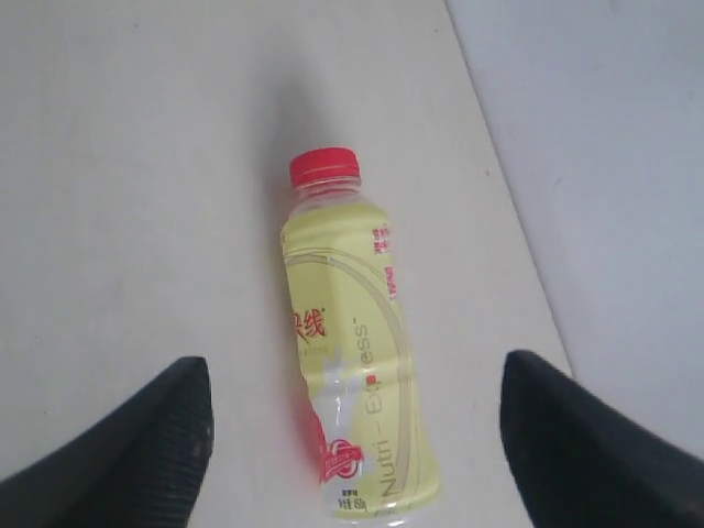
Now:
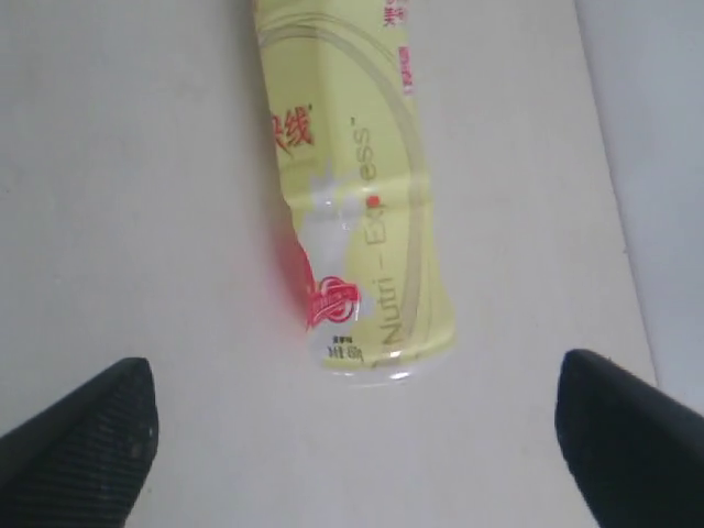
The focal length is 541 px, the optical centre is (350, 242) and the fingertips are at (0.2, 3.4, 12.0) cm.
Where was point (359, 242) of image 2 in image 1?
[361, 412]
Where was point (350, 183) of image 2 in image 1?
[353, 366]
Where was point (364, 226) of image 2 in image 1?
[365, 398]
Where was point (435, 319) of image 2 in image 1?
[422, 475]
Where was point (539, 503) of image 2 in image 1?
out of view
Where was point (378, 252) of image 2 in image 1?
[376, 419]
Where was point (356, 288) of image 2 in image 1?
[360, 449]
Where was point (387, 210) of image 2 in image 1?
[382, 386]
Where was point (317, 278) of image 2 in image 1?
[328, 441]
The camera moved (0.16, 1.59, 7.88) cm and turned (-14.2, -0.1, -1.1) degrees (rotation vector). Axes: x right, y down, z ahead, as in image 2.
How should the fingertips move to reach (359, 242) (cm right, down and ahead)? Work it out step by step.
In image 1: (361, 412)
Lens distortion: small
Without the rotation = (361, 412) rotated by (14.2, 0.1, 1.1) degrees = (360, 273)
Shift in y = 273 − 242 = 31 px
Pixels from centre = 273 − 242 = 31 px
Depth = (focal length × move down − pixels from centre × move ahead) ÷ shift = (541 × 1.59 − 31 × 7.88) ÷ 31 = (860.19 − 244.28) ÷ 31 = 615.91 ÷ 31 = 19.9 cm
Right of the camera = (x − centre x) × depth ÷ focal length = (359 − 350) × 19.9 ÷ 541 = 0.3 cm
Down from the camera = (y − centre y) × depth ÷ focal length = (242 − 242) × 19.9 ÷ 541 = 0.0 cm
Offset = (right, down, depth) − fingertips = (0.3, 0.0, 19.9) − (0.2, 3.4, 12.0) = (0.1, -3.4, 7.9) cm
Is that point where the fingertips would close? no
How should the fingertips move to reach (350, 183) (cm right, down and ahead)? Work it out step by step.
In image 1: (353, 366)
Lens distortion: small
Without the rotation = (353, 366) rotated by (14.2, 0.1, 1.1) degrees = (353, 230)
Shift in y = 230 − 183 = 47 px
Pixels from centre = 230 − 242 = -12 px
Depth = (focal length × move down − pixels from centre × move ahead) ÷ shift = (541 × 1.59 − (-12) × 7.88) ÷ 47 = (860.19 − (-94.56)) ÷ 47 = 954.75 ÷ 47 = 20.3 cm
Right of the camera = (x − centre x) × depth ÷ focal length = (350 − 350) × 20.3 ÷ 541 = 0.0 cm
Down from the camera = (y − centre y) × depth ÷ focal length = (183 − 242) × 20.3 ÷ 541 = -2.2 cm
Offset = (right, down, depth) − fingertips = (0.0, -2.2, 20.3) − (0.2, 3.4, 12.0) = (-0.2, -5.6, 8.3) cm
Is that point where the fingertips would close? no
